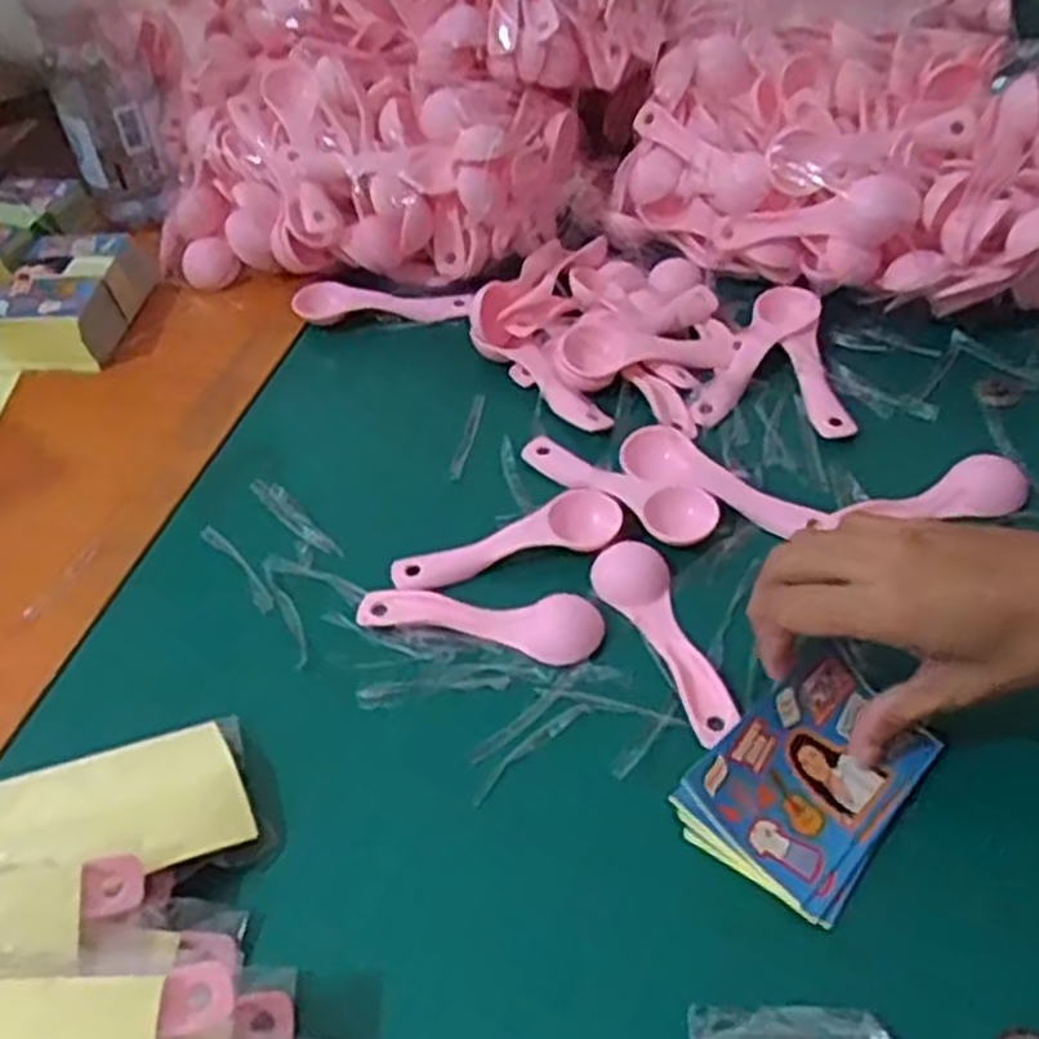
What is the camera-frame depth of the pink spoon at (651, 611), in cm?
42.5
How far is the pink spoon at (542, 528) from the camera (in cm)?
46.8
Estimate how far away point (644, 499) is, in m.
0.480
